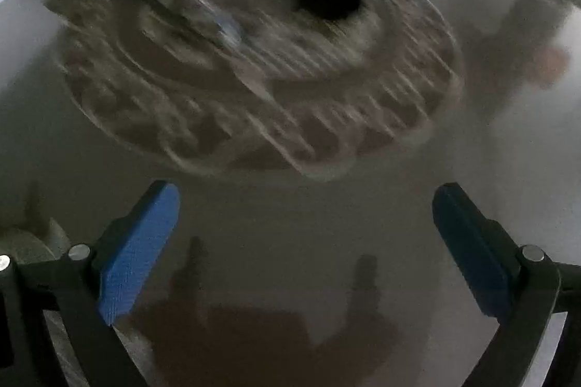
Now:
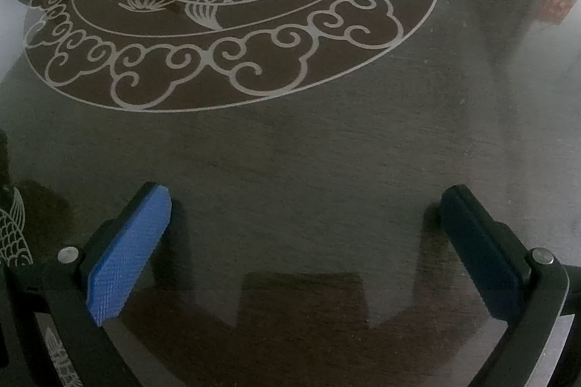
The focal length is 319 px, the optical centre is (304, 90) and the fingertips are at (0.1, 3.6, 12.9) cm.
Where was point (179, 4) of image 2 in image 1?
[228, 63]
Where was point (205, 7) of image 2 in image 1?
[253, 70]
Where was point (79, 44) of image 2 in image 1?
[123, 83]
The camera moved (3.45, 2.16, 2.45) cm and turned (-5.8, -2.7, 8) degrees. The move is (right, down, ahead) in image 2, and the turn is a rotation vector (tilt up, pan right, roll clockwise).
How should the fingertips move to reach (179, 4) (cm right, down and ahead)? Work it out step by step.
In image 1: (228, 63)
Lens distortion: too large to triangulate
Estimated depth ~ 18.9 cm
Right of the camera ~ -8.0 cm
Down from the camera ~ -5.6 cm
Offset = (right, down, depth) - fingertips = (-8.0, -5.6, 18.9) - (0.1, 3.6, 12.9) = (-8.1, -9.2, 6.0) cm
If I closed now, would that point be between the fingertips? no
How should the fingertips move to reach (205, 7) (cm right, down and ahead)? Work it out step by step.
In image 1: (253, 70)
Lens distortion: too large to triangulate
Estimated depth ~ 18.6 cm
Right of the camera ~ -6.1 cm
Down from the camera ~ -5.2 cm
Offset = (right, down, depth) - fingertips = (-6.1, -5.2, 18.6) - (0.1, 3.6, 12.9) = (-6.2, -8.8, 5.7) cm
If I closed now, would that point be between the fingertips? no
